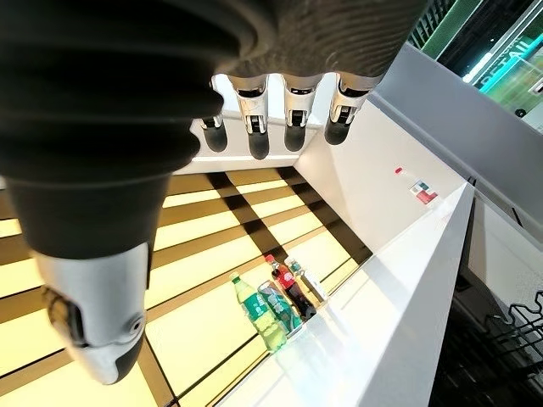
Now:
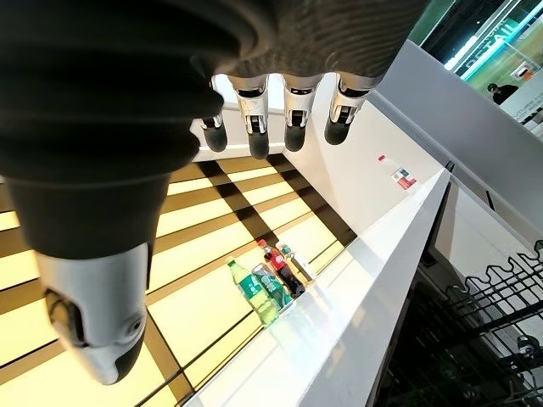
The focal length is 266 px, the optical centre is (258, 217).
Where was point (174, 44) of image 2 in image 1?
on the gripper
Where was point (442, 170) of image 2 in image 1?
[465, 184]
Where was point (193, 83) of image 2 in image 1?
on the gripper
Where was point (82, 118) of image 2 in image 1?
on the gripper
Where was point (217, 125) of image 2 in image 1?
on the gripper
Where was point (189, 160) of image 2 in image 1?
on the gripper
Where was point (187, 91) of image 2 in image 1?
on the gripper
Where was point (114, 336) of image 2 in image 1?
on the gripper
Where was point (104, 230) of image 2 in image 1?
on the gripper
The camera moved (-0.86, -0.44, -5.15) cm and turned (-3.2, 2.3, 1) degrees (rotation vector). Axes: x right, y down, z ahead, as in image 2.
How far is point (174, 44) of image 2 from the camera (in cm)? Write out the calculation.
Match in image 1: it moves with the camera, so can't triangulate
Estimated depth ≈ 5.5 cm
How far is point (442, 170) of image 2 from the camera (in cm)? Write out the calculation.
Match in image 1: (465, 184)
Lens distortion: small
Corrected for the turn = (465, 184) rotated by (3.2, -2.3, -1) degrees = (449, 167)
Disparity in x = 449 - 442 = 7 px, too small to triangulate
Estimated depth ≈ 96.5 cm
